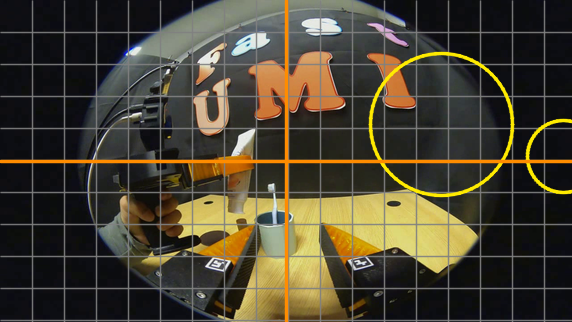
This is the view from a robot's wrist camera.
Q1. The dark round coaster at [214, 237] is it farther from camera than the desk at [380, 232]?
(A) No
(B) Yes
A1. B

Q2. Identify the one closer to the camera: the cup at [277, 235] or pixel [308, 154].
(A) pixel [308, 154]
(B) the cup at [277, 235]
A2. B

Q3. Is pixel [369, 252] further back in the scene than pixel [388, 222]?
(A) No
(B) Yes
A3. A

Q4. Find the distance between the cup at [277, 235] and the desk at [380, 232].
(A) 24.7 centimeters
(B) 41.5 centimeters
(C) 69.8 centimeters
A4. A

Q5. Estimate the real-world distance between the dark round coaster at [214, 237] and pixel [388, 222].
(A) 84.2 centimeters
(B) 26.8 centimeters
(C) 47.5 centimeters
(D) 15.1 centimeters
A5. C

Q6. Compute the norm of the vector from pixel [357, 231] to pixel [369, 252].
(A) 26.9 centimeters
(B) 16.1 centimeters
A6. A

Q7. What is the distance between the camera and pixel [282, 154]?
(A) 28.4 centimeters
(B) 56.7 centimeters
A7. B

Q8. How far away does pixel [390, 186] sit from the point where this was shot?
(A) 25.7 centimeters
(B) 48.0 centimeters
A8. B

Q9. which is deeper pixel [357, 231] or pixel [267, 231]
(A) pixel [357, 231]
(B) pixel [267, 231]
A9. A

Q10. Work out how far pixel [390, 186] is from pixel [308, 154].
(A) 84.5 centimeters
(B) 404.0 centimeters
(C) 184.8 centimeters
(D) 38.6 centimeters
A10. D

